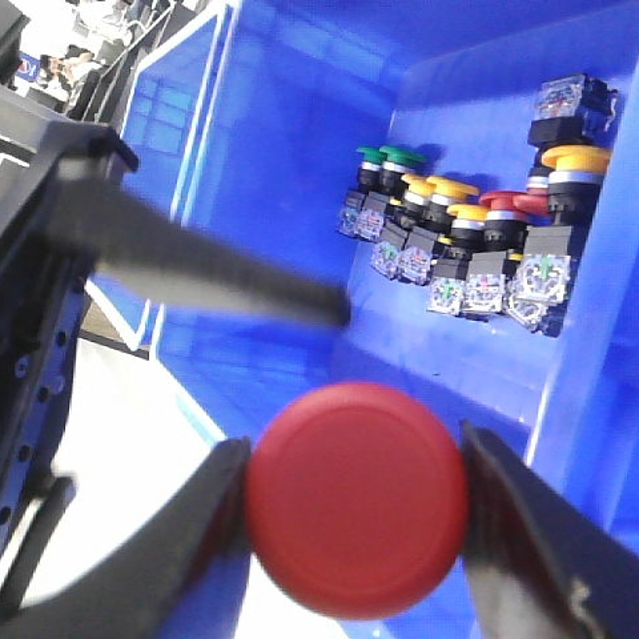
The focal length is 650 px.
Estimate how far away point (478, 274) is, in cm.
38.3
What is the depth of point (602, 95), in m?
0.331
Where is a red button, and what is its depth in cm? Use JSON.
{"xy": [357, 502], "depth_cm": 9.9}
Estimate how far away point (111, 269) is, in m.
0.164
